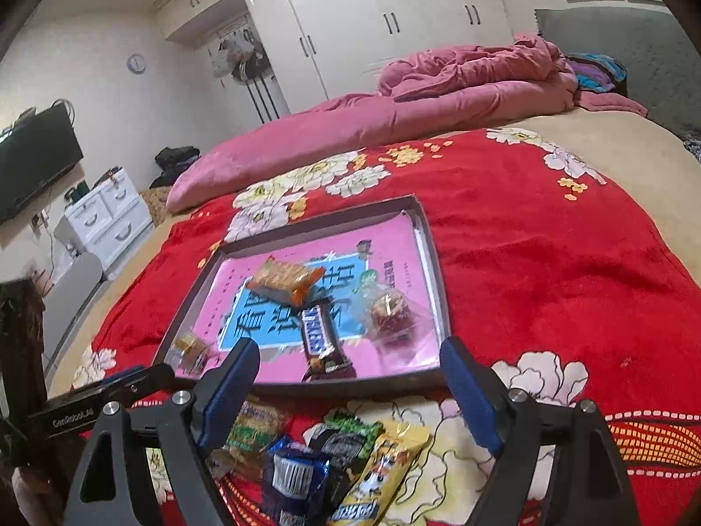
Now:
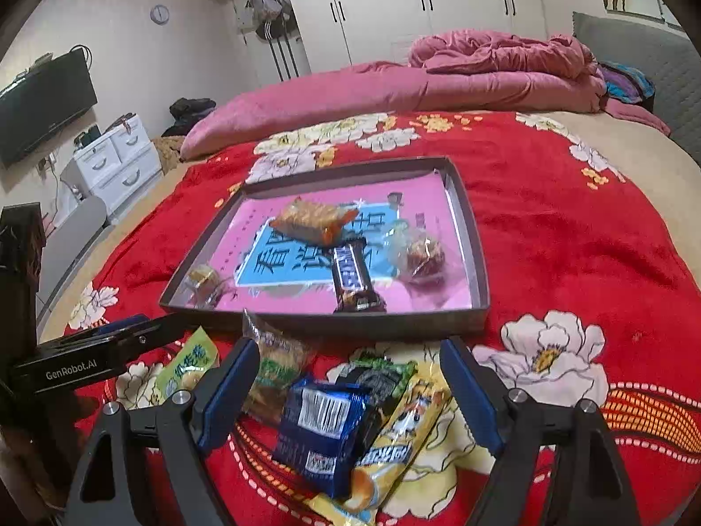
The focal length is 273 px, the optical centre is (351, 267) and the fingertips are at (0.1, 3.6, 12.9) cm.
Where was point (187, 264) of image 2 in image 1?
[173, 331]
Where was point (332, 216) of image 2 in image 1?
[300, 277]
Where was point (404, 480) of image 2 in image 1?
out of view
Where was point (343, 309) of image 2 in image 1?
[312, 374]
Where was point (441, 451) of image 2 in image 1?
[410, 505]
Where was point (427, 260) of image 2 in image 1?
[388, 318]
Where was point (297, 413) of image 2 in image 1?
[272, 474]
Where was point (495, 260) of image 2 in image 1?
[466, 303]
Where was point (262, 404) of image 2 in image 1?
[245, 465]
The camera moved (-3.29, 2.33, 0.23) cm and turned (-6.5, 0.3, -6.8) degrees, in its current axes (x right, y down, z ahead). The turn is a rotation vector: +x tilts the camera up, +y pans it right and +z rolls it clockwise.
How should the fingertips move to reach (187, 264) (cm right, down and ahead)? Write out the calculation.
In image 1: (173, 331)
Lens distortion: too large to triangulate
Depth ≈ 27.7 cm
Right of the camera ≈ -19.2 cm
Down from the camera ≈ -0.3 cm
Offset = (right, down, depth) − fingertips = (-19.2, -0.3, 27.7) − (0.1, 3.6, 12.9) = (-19.3, -3.9, 14.8) cm
Between the fingers? no
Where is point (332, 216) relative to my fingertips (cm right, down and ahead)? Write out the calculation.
In image 1: (300, 277)
Lens distortion: small
With the camera's turn undone = (300, 277) rotated by (6.5, -0.3, 6.8) degrees = (299, 240)
Shift in x = 299 − 332 = -33 px
Pixels from centre = 299 − 351 = -52 px
Depth = (focal length × move right − pixels from centre × move ahead) ÷ shift = (273 × (-3.29) − (-52) × 0.23) ÷ (-33) = (-898.17 − (-11.96)) ÷ (-33) = -886.21 ÷ (-33) = 26.9 cm
Right of the camera = (x − centre x) × depth ÷ focal length = (332 − 351) × 26.9 ÷ 273 = -1.9 cm
Down from the camera = (y − centre y) × depth ÷ focal length = (216 − 267) × 26.9 ÷ 273 = -5.0 cm
Offset = (right, down, depth) − fingertips = (-1.9, -5.0, 26.9) − (0.1, 3.6, 12.9) = (-2.0, -8.6, 14.0) cm
Between the fingers? no
